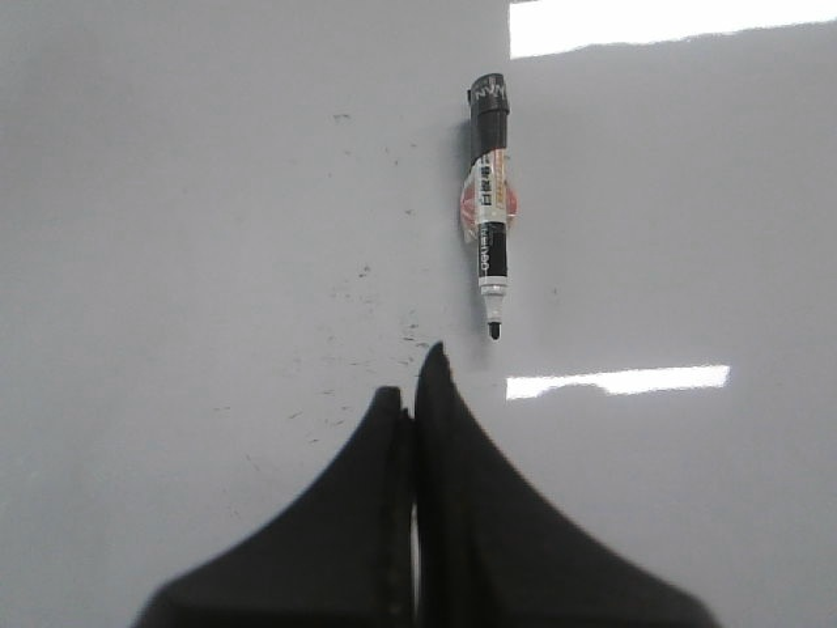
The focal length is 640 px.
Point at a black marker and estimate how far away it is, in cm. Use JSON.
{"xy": [487, 94], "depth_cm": 33.8}
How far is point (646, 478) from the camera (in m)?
0.319
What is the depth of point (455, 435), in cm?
9.8
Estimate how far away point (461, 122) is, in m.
0.369
